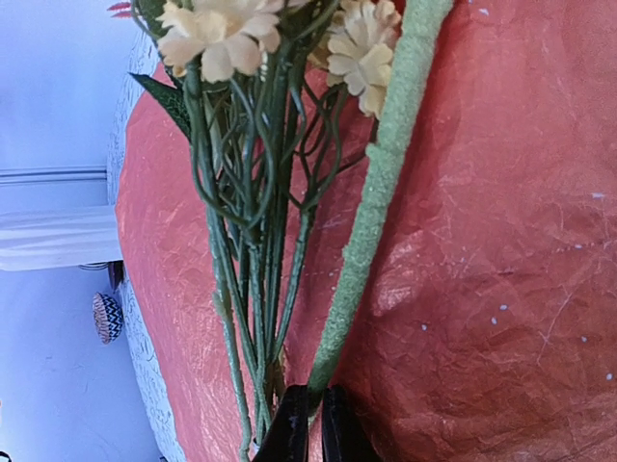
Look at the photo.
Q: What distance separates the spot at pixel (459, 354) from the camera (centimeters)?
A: About 6.2 cm.
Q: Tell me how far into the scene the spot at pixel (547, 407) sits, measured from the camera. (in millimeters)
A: About 44 mm.
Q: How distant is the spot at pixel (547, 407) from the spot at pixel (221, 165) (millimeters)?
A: About 85 mm.
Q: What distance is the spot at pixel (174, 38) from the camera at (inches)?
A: About 1.7 in.
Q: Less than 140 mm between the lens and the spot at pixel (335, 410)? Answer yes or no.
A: Yes.
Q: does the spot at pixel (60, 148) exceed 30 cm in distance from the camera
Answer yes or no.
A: Yes.
